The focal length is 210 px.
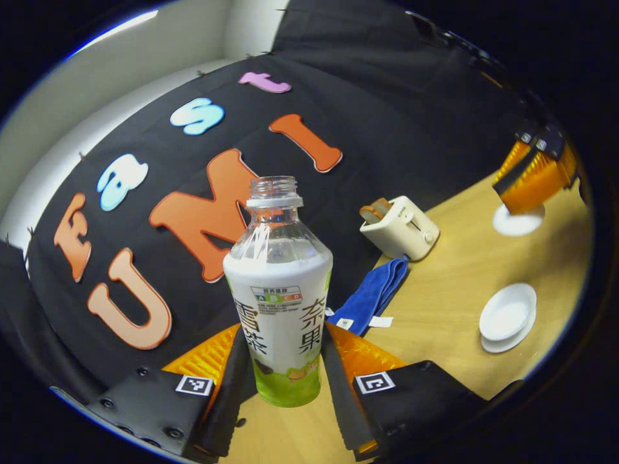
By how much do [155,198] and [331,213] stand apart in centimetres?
58.7

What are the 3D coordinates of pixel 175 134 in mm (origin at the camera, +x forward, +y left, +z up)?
(587, 497, 440)

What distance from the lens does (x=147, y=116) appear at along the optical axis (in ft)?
1.904

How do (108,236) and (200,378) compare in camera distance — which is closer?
(200,378)

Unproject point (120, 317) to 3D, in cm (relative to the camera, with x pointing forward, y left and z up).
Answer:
(38.7, 58.5, -31.4)

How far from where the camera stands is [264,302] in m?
0.089

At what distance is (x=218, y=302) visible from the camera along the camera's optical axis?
499 mm

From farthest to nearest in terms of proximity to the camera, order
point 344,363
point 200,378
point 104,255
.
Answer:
point 104,255
point 344,363
point 200,378

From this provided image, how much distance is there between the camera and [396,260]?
537 mm

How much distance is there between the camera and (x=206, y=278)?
1.641 feet

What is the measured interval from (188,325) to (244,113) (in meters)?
0.896

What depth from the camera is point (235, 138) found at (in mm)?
644

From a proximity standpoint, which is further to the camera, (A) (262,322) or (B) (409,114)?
(B) (409,114)

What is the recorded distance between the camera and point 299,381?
0.367ft

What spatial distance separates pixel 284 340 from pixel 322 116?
2.822 ft

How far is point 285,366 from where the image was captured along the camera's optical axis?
0.341 feet

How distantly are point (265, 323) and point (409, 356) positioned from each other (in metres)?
0.351

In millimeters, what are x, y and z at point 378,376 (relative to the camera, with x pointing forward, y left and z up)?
(67, -34, -71)

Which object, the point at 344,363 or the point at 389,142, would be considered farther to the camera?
the point at 389,142

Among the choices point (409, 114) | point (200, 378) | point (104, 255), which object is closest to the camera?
point (200, 378)

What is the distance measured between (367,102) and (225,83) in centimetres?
67.6

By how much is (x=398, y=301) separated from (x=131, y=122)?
1319mm

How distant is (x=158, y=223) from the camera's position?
1.616 feet
